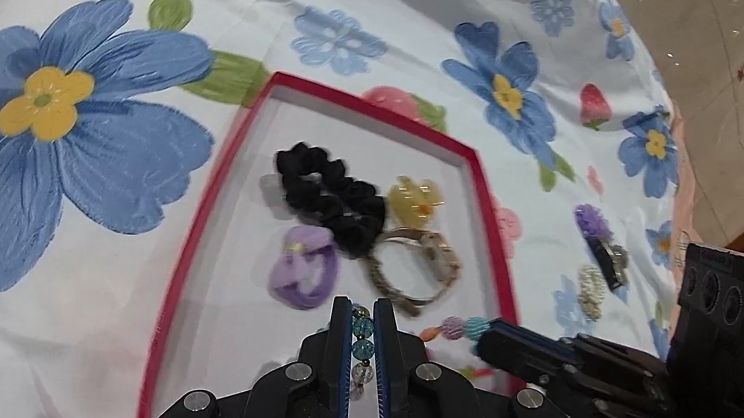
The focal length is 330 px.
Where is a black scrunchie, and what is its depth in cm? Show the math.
Position in the image: (344, 203)
Edges: (277, 152), (378, 234)
Size in pixels = sqrt((378 - 277)**2 + (234 - 152)**2) = 130 px
Actual size ~ 8.6 cm
Depth = focal length * actual size / size in pixels = 330 * 8.6 / 130 = 21.8 cm
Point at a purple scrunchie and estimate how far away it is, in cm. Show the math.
Position in the image: (306, 242)
Edges: (292, 305), (322, 227)
Size in pixels = sqrt((322 - 292)**2 + (305 - 227)**2) = 84 px
Actual size ~ 5.0 cm
Depth = focal length * actual size / size in pixels = 330 * 5.0 / 84 = 19.6 cm
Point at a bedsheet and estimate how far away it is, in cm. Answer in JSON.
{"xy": [100, 77], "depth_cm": 17.4}
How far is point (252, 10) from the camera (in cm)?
29.0
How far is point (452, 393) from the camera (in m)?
0.069
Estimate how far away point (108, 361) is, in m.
0.112
